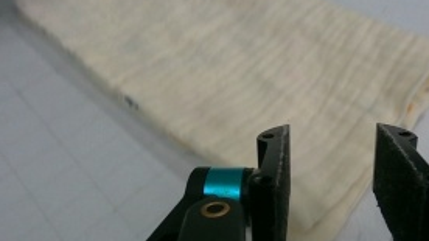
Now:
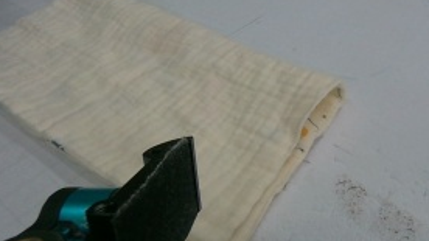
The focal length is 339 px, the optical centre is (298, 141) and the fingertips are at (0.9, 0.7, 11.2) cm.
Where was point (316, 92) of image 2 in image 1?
[425, 61]
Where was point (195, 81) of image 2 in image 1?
[277, 40]
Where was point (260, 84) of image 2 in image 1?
[354, 47]
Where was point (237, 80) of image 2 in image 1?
[326, 40]
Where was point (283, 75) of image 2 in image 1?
[382, 37]
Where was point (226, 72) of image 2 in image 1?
[313, 31]
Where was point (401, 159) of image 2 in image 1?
out of view
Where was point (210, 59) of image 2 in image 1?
[294, 15]
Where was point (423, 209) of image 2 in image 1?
out of view
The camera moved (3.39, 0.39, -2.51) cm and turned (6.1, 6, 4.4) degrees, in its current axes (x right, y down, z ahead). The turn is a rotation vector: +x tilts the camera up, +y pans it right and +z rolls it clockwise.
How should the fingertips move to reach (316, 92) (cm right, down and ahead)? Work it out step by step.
In image 1: (425, 61)
Lens distortion: small
With the camera's turn undone = (425, 61) rotated by (-6.1, -6, -4.4) degrees = (379, 93)
Disparity in x = 379 - 316 = 63 px
Pixels from centre = 379 - 298 = 81 px
Depth = (focal length · move right - pixels from centre · move ahead) / disparity = (339 · 3.39 - 81 · (-2.51)) / 63 = (1149.21 - (-203.31)) / 63 = 1352.52 / 63 = 21.5 cm
Right of the camera = (x - centre x) · depth / focal length = (316 - 298) · 21.5 / 339 = 1.1 cm
Down from the camera = (y - centre y) · depth / focal length = (92 - 141) · 21.5 / 339 = -3.1 cm
Offset = (right, down, depth) - fingertips = (1.1, -3.1, 21.5) - (0.9, 0.7, 11.2) = (0.2, -3.8, 10.3) cm
Would closing now pinch that exact spot? no
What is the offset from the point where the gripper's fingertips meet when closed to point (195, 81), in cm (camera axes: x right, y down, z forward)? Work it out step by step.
In image 1: (277, 40)
Lens distortion: small
With the camera's turn undone = (277, 40) rotated by (-6.1, -6, -4.4) degrees = (236, 80)
Disparity in x = 236 - 195 = 41 px
Pixels from centre = 236 - 298 = -62 px
Depth = (focal length · move right - pixels from centre · move ahead) / disparity = (339 · 3.39 - (-62) · (-2.51)) / 41 = (1149.21 - 155.62) / 41 = 993.59 / 41 = 24.2 cm
Right of the camera = (x - centre x) · depth / focal length = (195 - 298) · 24.2 / 339 = -7.4 cm
Down from the camera = (y - centre y) · depth / focal length = (81 - 141) · 24.2 / 339 = -4.3 cm
Offset = (right, down, depth) - fingertips = (-7.4, -4.3, 24.2) - (0.9, 0.7, 11.2) = (-8.3, -5.0, 13.0) cm
Would closing now pinch that exact spot? no
